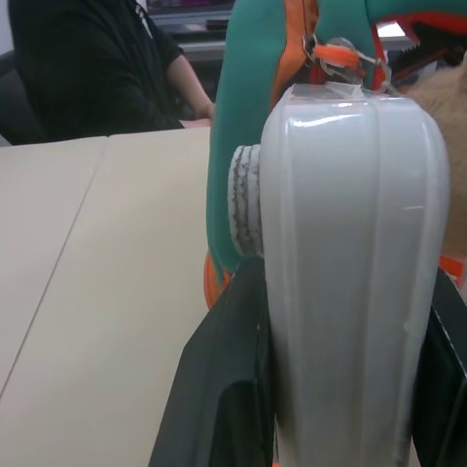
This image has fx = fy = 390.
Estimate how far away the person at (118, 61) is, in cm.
87.6
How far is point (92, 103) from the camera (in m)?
0.85
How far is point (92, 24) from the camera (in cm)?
84.0
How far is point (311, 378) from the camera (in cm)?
6.3
